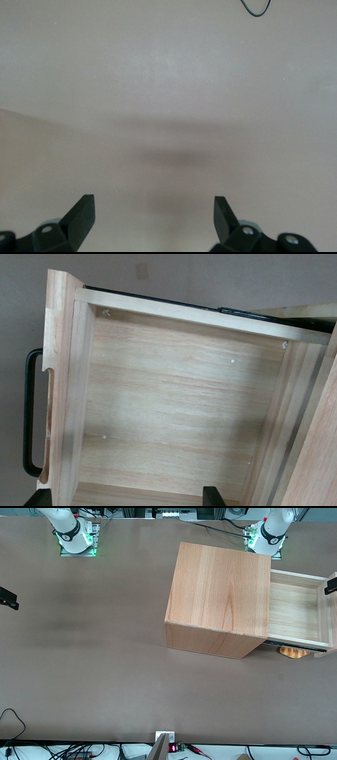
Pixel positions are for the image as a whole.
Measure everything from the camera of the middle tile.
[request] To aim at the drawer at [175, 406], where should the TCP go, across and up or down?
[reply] Right by 5.8 cm, up by 0.5 cm
